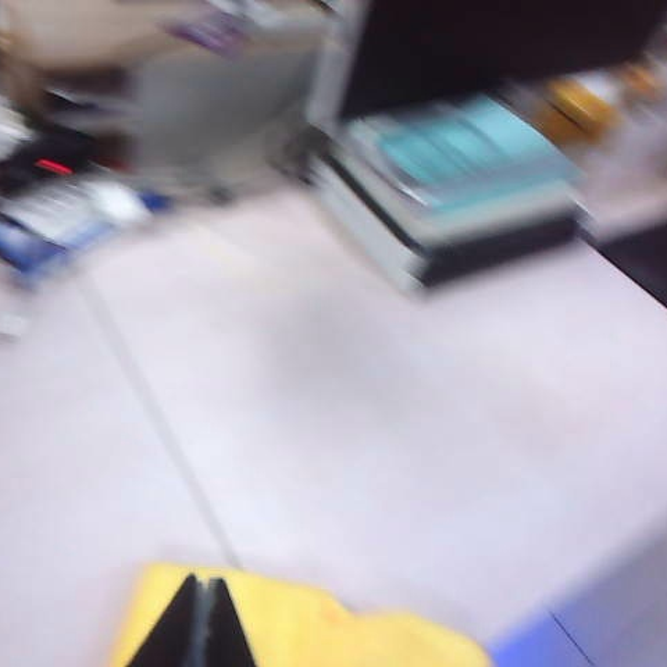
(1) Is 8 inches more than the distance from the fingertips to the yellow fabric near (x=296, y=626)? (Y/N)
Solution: N
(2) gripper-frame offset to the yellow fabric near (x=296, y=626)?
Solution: 1.1 inches to the right, 11.8 inches down, 8.5 inches forward
